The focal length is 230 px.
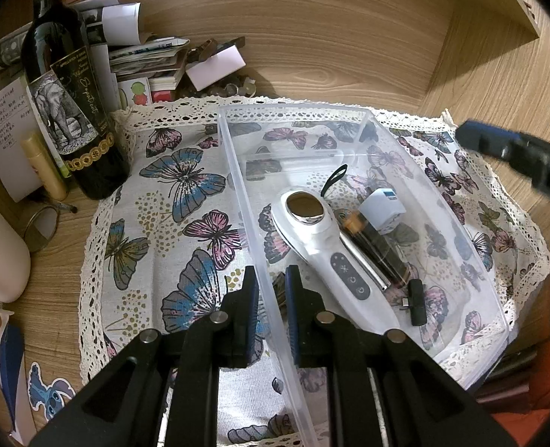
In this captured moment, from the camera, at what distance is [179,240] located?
183mm

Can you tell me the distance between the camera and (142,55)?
162mm

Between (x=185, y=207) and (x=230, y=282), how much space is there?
0.276 feet

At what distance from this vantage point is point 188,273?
167mm

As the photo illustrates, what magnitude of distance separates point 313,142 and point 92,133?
226 mm

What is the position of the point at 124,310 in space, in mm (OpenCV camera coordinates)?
(-113, 67, 139)

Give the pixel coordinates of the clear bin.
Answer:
(348, 110)

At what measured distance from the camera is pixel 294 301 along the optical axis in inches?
3.50

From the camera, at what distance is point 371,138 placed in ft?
0.719

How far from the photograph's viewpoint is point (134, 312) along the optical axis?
0.140 m

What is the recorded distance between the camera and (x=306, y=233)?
6.37 inches

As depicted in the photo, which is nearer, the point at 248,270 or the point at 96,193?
the point at 248,270

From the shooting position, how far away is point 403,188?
193 mm

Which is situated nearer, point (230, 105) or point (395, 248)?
point (230, 105)

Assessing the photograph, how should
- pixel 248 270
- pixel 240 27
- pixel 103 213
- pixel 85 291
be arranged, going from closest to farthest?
pixel 248 270, pixel 85 291, pixel 103 213, pixel 240 27

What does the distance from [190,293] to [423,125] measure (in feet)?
1.589

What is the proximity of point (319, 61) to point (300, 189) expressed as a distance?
0.945ft

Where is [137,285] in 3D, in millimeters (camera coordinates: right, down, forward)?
(-107, 50, 154)
